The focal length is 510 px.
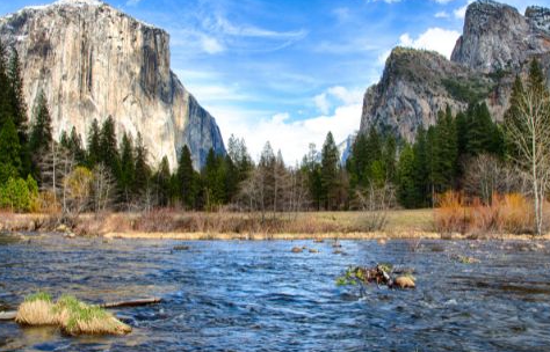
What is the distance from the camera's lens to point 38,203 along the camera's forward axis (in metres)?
62.5

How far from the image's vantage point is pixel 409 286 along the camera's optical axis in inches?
569

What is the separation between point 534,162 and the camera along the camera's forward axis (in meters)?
36.0

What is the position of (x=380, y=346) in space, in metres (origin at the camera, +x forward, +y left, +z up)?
(8.45, -1.72, -2.78)

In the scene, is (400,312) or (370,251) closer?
(400,312)

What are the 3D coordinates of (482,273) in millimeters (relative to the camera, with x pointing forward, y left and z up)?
(16970, -6900, -3258)

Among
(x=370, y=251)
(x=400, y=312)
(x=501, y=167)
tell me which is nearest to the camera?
(x=400, y=312)

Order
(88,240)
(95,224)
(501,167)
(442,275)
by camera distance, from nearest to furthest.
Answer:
(442,275) < (88,240) < (95,224) < (501,167)

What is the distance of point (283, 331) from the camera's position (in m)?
9.79

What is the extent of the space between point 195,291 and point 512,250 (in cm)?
1739

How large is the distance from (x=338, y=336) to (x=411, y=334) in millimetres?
1307

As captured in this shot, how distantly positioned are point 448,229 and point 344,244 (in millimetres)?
9987

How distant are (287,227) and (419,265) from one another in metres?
24.2

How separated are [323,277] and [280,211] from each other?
136 ft

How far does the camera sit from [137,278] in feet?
55.4

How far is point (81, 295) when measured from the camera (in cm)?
1322

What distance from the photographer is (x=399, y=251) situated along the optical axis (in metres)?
26.2

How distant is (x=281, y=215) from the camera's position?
49.0 meters

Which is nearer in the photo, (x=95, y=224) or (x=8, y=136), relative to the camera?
(x=95, y=224)

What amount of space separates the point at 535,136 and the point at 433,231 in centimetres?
1063

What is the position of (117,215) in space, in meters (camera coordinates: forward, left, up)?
(45.25, 13.46, -3.40)

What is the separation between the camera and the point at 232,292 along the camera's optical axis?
14.6m

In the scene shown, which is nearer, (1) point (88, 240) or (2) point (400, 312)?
(2) point (400, 312)
